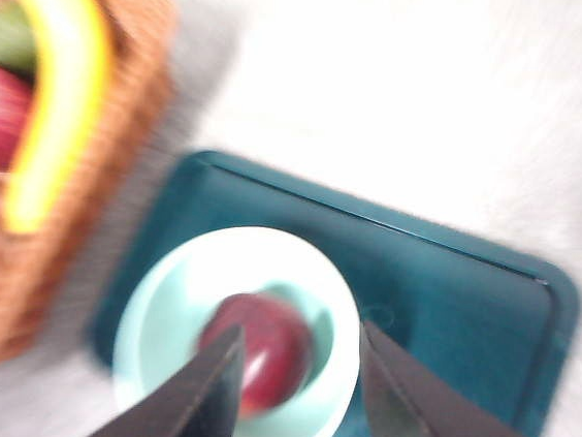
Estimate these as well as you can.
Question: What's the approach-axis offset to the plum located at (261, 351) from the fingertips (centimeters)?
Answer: 8.4 cm.

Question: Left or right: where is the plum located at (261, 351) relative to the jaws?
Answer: Left.

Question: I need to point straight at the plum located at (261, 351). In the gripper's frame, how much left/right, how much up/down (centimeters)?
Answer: Left: 1.9 cm, down: 6.6 cm.

